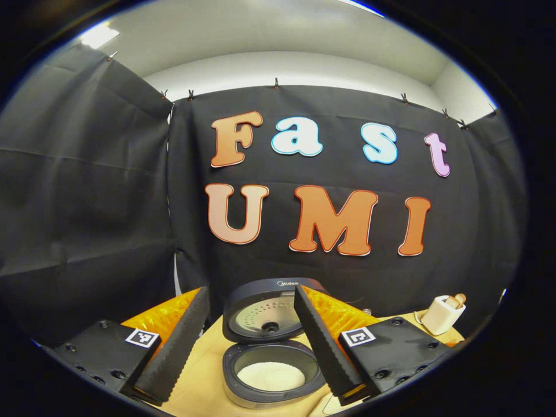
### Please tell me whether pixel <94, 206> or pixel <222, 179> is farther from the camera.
I think pixel <222, 179>.

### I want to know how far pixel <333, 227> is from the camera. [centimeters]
Roughly 75.0 centimetres from the viewpoint.

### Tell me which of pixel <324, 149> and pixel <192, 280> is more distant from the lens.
The farther one is pixel <192, 280>.

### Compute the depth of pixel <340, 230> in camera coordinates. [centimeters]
It's roughly 74.6 centimetres from the lens.

